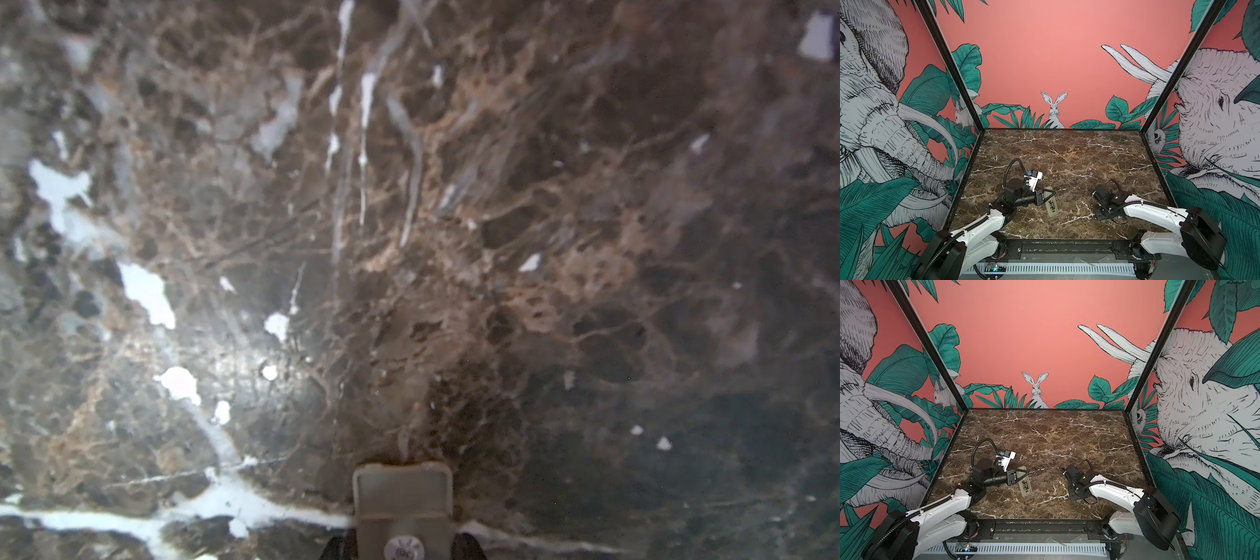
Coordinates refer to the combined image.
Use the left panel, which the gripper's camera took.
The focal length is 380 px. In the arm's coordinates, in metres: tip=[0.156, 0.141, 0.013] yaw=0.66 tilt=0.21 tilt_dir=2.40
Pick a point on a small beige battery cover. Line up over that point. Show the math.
Small beige battery cover: at (403, 502)
Spot straight below the gripper: (393, 555)
Offset right in the picture ≈ 0.003 m
Offset up in the picture ≈ 0.013 m
Picture right, in the arm's axes = (cos(yaw), sin(yaw)) = (cos(0.66), sin(0.66)) = (0.790, 0.613)
Picture up, in the arm's axes = (-sin(yaw), cos(yaw)) = (-0.613, 0.790)
Move = offset right · picture right + offset up · picture up = 0.003 · (0.790, 0.613) + 0.013 · (-0.613, 0.790) = (-0.006, 0.012) m
Target = tip + move = (0.156, 0.141) + (-0.006, 0.012) = (0.150, 0.153) m
Length of the move = √((-0.006)² + 0.012²) = 0.013 m
Lined up to begin with (within 0.02 m)? 0.013 < 0.02, so yes
